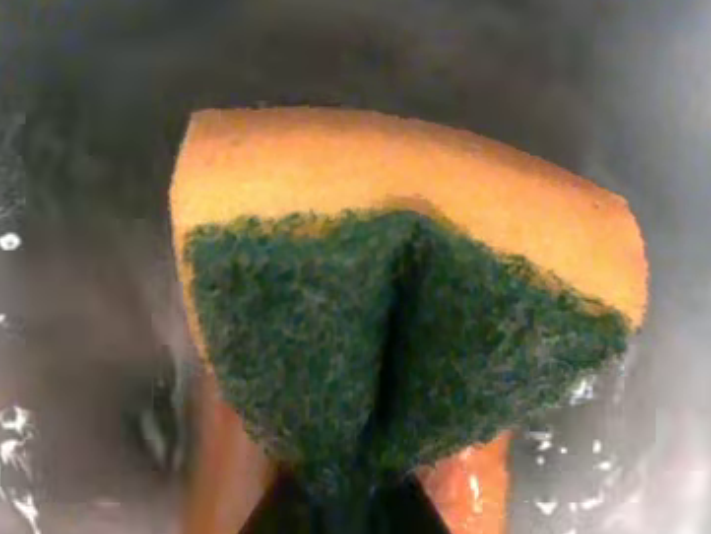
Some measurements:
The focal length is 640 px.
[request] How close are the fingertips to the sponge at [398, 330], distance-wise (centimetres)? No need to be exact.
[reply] 3 centimetres
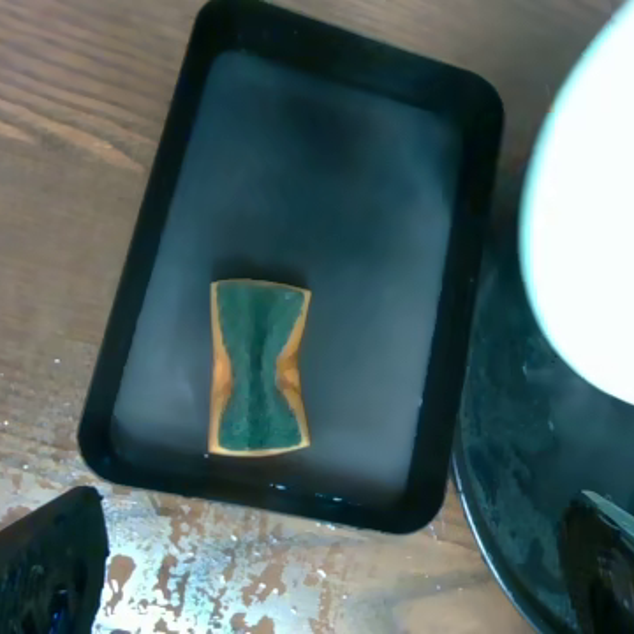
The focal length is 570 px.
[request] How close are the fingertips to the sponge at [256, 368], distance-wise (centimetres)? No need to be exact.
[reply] 21 centimetres
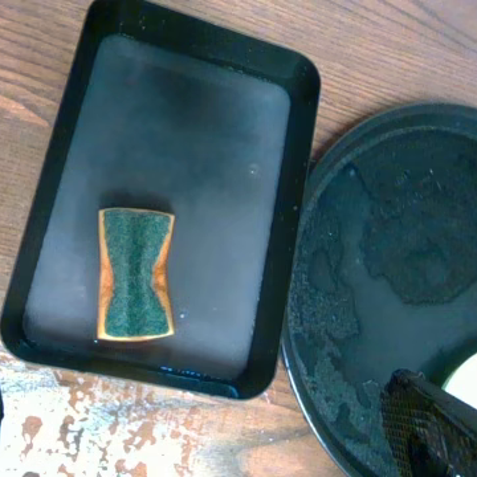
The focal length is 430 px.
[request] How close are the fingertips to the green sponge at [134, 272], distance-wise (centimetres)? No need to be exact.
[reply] 21 centimetres
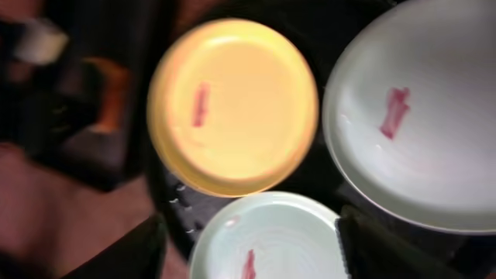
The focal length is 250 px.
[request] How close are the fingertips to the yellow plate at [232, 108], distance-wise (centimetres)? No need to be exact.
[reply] 20 centimetres
